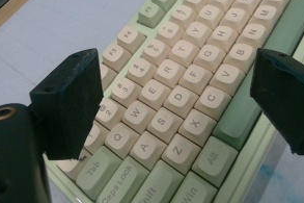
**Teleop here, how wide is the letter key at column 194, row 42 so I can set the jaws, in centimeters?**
about 1.7 cm

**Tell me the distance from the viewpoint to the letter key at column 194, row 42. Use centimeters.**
about 16.8 cm

